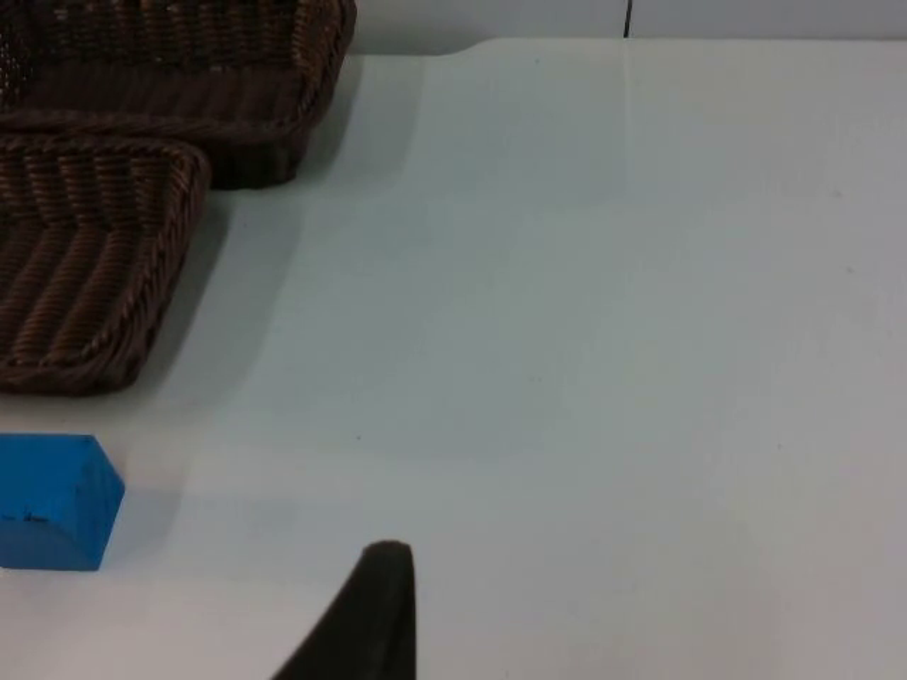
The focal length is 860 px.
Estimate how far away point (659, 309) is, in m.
0.53
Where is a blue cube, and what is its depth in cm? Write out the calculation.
Pixel: (61, 488)
Edges: (62, 435), (62, 570)
Span in pixels = 570 − 435 = 135 px
Real span ≈ 6.6 cm
Distance = focal length × real span ÷ span in pixels = 860 × 6.6 ÷ 135 = 42.0 cm
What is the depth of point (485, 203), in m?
0.60
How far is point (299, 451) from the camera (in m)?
0.47
